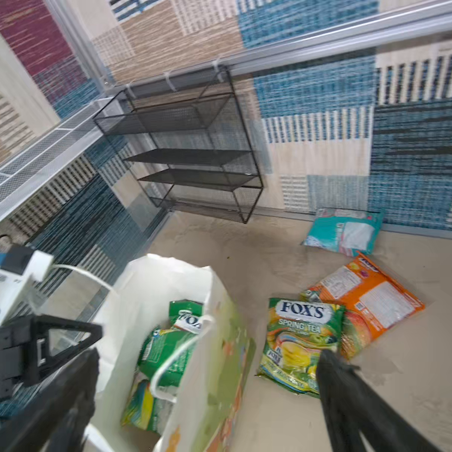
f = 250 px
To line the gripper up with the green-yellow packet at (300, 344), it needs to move 16.1 centimeters to the right.
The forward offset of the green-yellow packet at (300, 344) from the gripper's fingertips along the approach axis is 24.9 centimeters.
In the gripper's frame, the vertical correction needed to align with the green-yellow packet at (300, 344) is 28.7 centimeters down.
